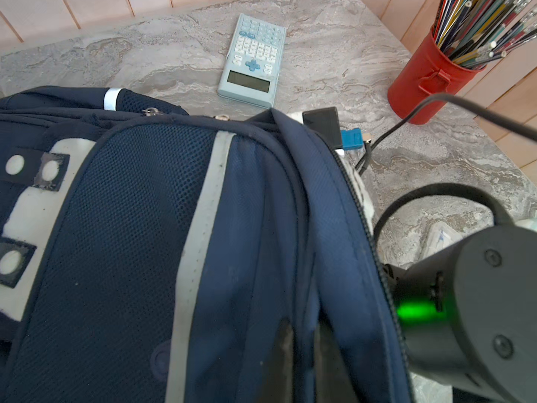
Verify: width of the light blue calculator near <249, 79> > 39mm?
yep

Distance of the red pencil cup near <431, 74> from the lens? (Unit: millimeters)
about 364mm

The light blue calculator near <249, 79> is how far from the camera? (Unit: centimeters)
about 37.2cm

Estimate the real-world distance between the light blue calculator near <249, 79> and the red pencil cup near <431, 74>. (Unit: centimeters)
about 26.6cm

